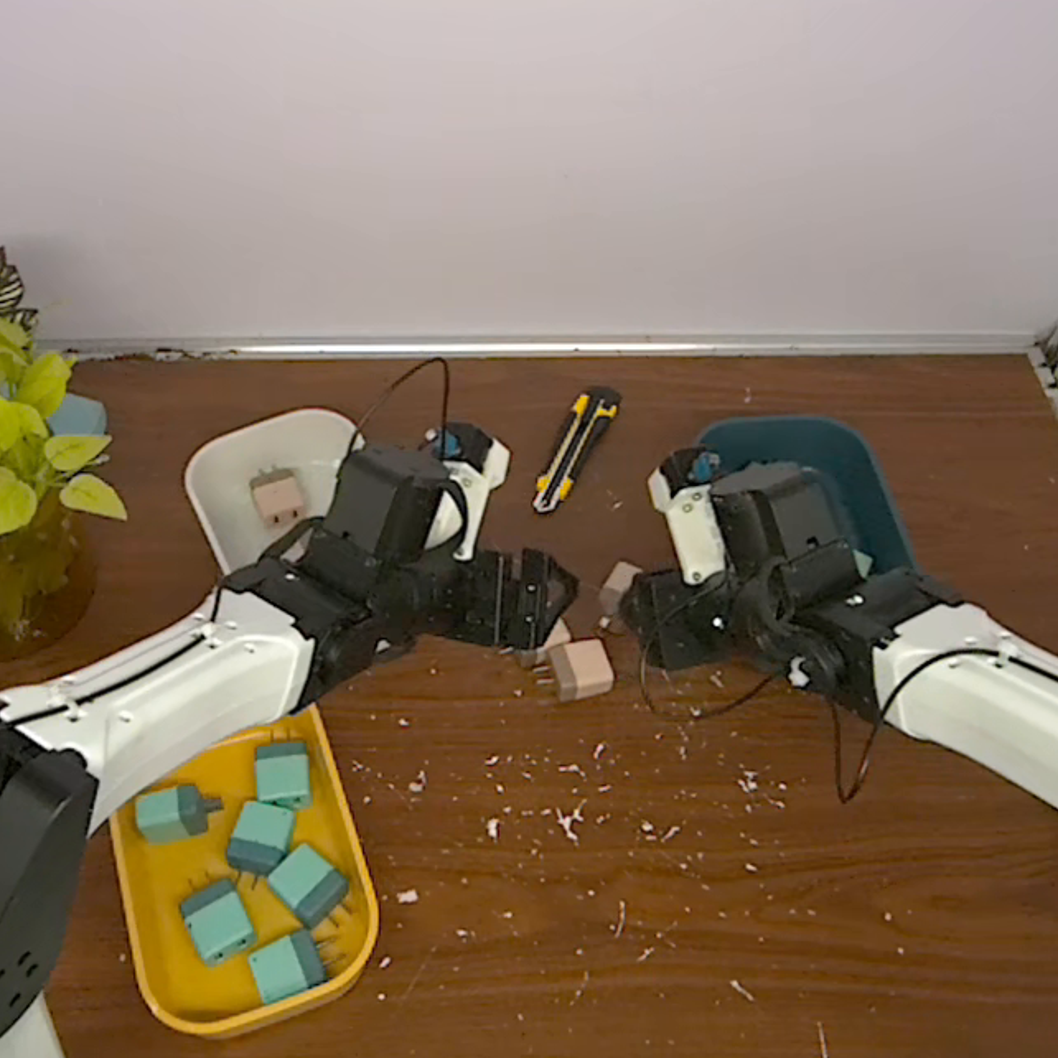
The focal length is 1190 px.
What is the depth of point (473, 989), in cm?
83.9
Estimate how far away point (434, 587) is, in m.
0.771
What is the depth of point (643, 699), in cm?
98.0
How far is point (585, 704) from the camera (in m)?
0.973
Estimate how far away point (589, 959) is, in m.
0.850
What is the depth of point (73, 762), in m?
0.493
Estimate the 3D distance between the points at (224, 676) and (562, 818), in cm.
42.1
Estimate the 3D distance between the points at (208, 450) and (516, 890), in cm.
46.2
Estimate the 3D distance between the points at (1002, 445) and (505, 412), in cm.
49.7
